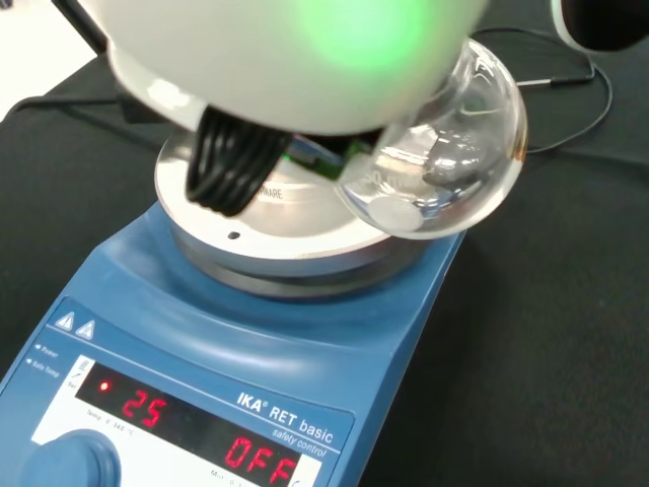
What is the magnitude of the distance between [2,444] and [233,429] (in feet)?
0.328

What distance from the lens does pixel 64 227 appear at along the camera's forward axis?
1.343ft

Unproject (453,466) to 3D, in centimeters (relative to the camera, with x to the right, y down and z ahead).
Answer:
(5.7, 9.9, 27.9)

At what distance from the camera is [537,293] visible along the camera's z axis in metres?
0.344

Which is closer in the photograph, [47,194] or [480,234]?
[480,234]

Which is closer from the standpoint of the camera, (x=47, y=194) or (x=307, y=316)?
(x=307, y=316)

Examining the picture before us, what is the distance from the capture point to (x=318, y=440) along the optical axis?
0.777ft

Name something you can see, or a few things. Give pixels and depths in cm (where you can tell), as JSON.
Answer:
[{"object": "silver plate", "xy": [294, 228], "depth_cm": 26.2}, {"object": "clear bulb", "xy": [446, 153]}]

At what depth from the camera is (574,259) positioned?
0.360 metres

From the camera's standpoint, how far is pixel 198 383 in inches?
10.11

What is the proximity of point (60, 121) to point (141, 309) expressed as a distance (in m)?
0.288

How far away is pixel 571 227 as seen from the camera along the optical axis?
1.239 feet

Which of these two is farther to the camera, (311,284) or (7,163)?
(7,163)

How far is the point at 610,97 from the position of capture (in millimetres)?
469

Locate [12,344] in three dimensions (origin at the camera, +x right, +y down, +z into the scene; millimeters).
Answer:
(-173, 55, 344)

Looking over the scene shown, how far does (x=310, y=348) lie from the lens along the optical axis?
0.840 feet

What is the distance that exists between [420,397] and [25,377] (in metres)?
0.181

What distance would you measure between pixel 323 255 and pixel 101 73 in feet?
1.287
